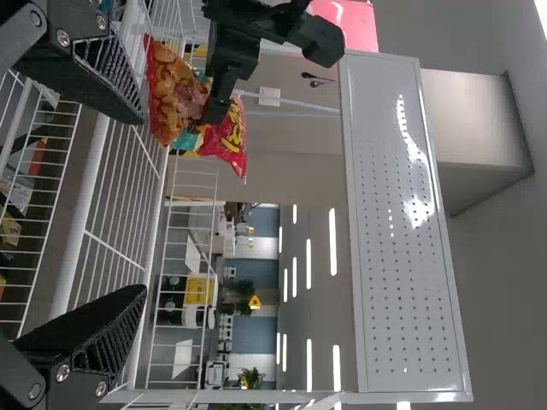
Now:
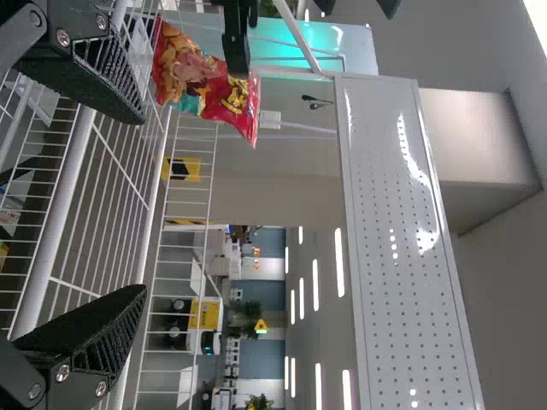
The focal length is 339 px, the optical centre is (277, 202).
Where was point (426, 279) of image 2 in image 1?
[421, 257]
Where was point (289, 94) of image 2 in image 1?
[288, 71]
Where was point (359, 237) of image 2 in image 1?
[359, 216]
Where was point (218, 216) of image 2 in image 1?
[215, 194]
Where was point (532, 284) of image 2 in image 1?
[519, 264]
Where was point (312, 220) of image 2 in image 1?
[308, 200]
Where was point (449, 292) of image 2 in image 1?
[442, 268]
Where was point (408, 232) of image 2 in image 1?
[405, 213]
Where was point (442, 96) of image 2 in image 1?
[441, 78]
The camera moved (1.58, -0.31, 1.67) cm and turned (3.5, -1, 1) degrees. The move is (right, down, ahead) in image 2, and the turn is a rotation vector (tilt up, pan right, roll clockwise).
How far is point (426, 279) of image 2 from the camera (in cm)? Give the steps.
Same point in image 1: (421, 257)
Lens distortion: small
Corrected for the turn = (421, 257) rotated by (-3.5, 1, -1) degrees = (431, 276)
Disparity in x = 431 - 426 = 5 px, too small to triangulate
Depth by eye ~ 57.4 cm
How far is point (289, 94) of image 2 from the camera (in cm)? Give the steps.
Same point in image 1: (288, 71)
Lens distortion: small
Corrected for the turn = (288, 71) rotated by (-3.5, 1, -1) degrees = (292, 94)
Disparity in x = 292 - 289 = 3 px, too small to triangulate
Depth by eye ~ 200.6 cm
